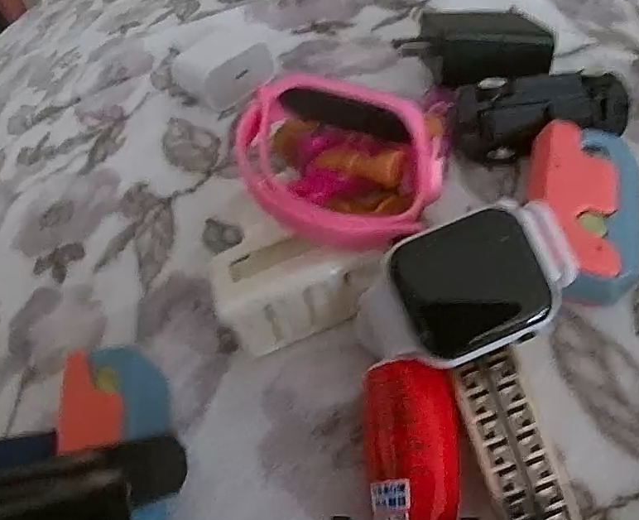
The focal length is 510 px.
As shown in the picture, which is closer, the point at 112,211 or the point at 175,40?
the point at 112,211

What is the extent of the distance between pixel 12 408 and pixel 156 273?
8.6 centimetres

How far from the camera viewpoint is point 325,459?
140 millimetres

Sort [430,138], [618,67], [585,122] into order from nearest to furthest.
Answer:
[430,138]
[585,122]
[618,67]

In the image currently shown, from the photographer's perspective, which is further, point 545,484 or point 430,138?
point 430,138

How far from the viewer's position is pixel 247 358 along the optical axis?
16.6cm

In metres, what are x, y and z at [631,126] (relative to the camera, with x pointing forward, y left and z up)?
(0.191, -0.131, 0.068)

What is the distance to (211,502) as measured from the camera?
0.141 metres

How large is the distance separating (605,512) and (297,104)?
0.148 meters

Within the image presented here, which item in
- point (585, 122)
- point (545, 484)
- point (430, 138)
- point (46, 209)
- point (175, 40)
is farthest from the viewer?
point (175, 40)

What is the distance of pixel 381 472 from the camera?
11.6 centimetres

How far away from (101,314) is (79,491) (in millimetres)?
136

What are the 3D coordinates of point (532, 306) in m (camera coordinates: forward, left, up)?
(0.111, -0.049, -0.010)

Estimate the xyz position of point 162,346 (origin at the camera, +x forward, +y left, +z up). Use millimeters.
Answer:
(178, 57, -29)

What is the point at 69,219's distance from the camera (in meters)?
0.241

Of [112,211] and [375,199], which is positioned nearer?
[375,199]

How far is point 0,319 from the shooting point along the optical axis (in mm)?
217

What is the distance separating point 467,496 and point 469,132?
5.07 inches

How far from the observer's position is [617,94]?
17.2cm

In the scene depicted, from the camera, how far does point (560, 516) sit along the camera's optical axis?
102mm

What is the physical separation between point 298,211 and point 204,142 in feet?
0.421

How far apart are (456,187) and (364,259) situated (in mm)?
64

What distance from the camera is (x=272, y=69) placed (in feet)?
0.849
